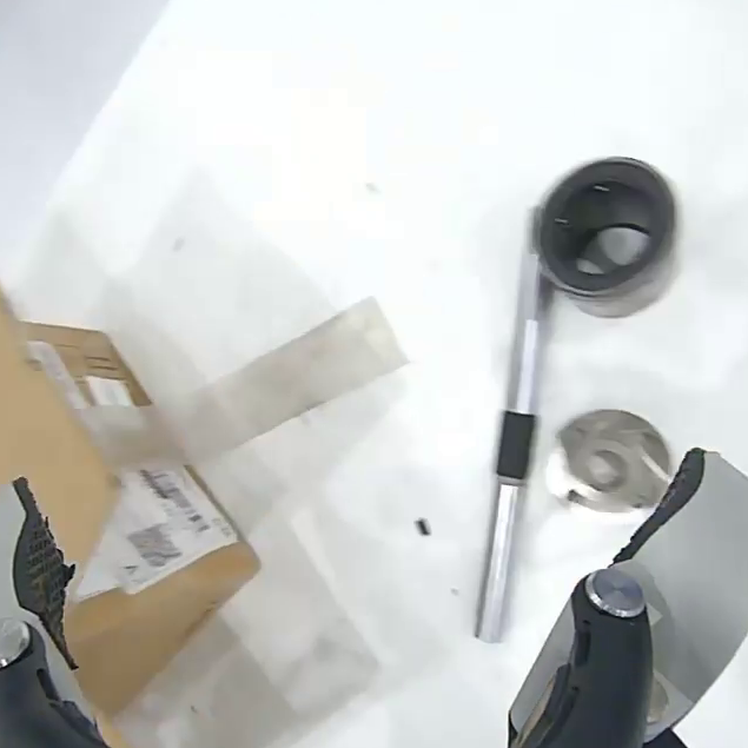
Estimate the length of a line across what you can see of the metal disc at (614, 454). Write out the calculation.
Physical span ≈ 4.8 cm
Opposite edges: (596, 510), (629, 413)
Apparent span = √((629 - 596)² + (510 - 413)²) = 102 px
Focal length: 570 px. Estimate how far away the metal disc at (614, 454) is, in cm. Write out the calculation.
Depth = focal length × physical span / apparent span = 570 × 4.8 / 102 = 26.8 cm
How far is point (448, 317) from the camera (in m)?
0.32
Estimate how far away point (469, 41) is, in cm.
29.8
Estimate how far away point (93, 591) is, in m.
0.29
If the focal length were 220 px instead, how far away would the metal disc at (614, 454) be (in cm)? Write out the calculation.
Depth = focal length × physical span / apparent span = 220 × 4.8 / 102 = 10.4 cm
